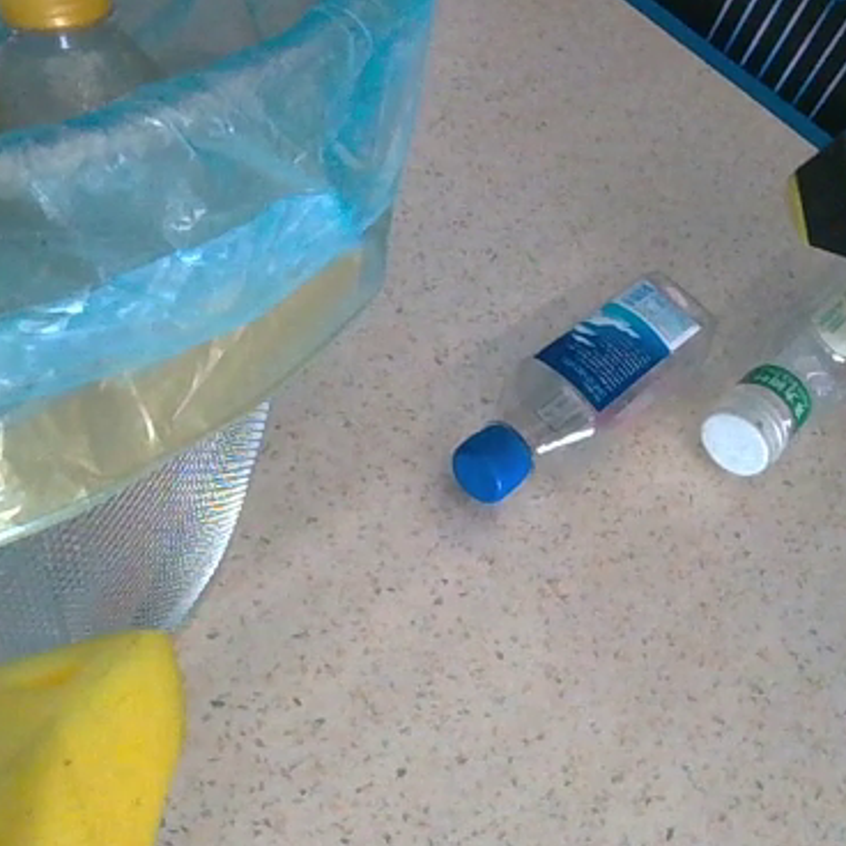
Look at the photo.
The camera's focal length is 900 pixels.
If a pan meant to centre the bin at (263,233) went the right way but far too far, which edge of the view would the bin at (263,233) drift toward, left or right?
Right
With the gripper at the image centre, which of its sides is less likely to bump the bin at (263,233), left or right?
Right
